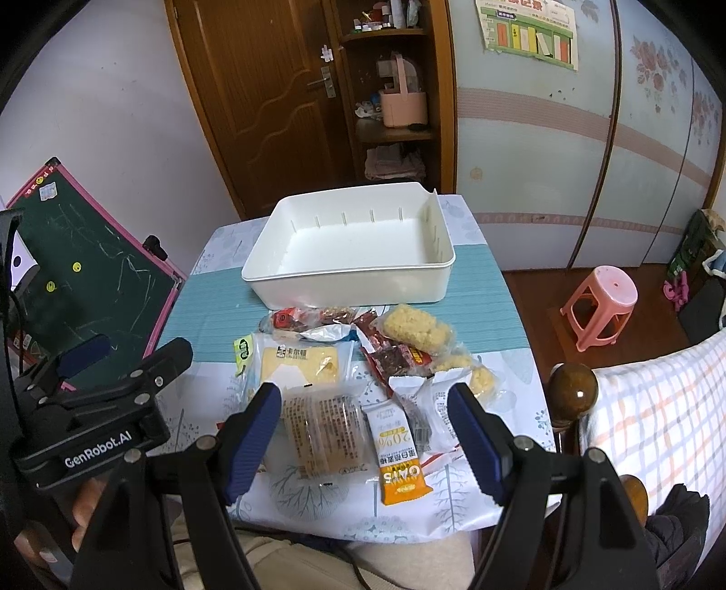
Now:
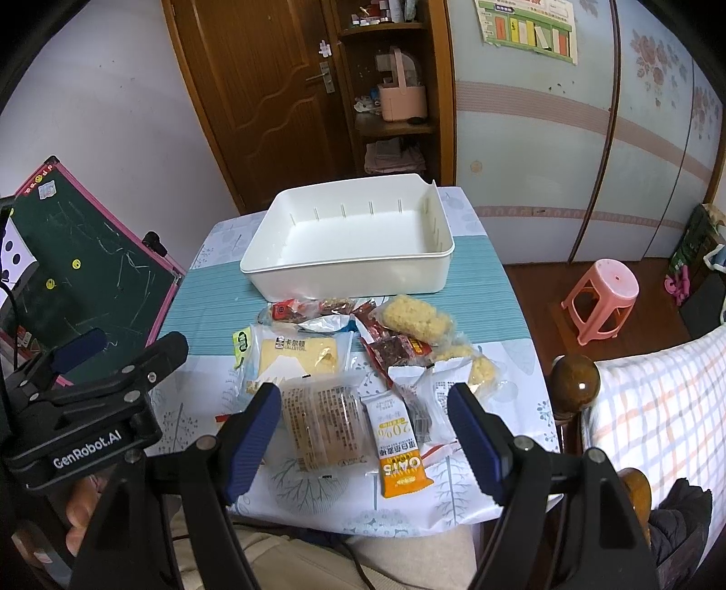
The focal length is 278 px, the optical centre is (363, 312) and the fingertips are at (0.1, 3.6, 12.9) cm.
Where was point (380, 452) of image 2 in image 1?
[380, 460]
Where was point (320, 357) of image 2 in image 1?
[321, 366]
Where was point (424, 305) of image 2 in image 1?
[425, 315]
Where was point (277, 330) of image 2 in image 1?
[278, 338]
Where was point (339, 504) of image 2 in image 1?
[340, 511]
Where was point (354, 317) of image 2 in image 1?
[355, 326]
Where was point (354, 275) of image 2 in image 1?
[355, 285]
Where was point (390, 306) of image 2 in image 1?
[391, 316]
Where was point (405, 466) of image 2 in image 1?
[405, 474]
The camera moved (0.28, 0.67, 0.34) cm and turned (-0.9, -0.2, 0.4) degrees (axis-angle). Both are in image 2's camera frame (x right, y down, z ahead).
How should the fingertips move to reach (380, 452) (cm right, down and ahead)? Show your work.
Match in image 1: (380, 460)
Lens distortion: too large to triangulate
Depth by eye ≈ 26.5 cm
Right of the camera ≈ 1.7 cm
Down from the camera ≈ 14.7 cm
From the fingertips = (right, down, depth) − fingertips = (1.7, 14.7, 26.5) − (0.1, 3.6, 12.9) = (1.6, 11.1, 13.6) cm
Between the fingers? no
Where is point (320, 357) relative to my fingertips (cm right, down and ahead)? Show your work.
Match in image 1: (321, 366)
Lens distortion: small
Without the rotation = (321, 366) rotated by (0.9, 0.2, -0.4) degrees = (322, 362)
Disparity in y = 362 − 357 = 5 px, too small to triangulate
Depth by eye ≈ 33.5 cm
Right of the camera ≈ -5.3 cm
Down from the camera ≈ 5.6 cm
From the fingertips = (right, down, depth) − fingertips = (-5.3, 5.6, 33.5) − (0.1, 3.6, 12.9) = (-5.4, 2.0, 20.6) cm
Between the fingers? no
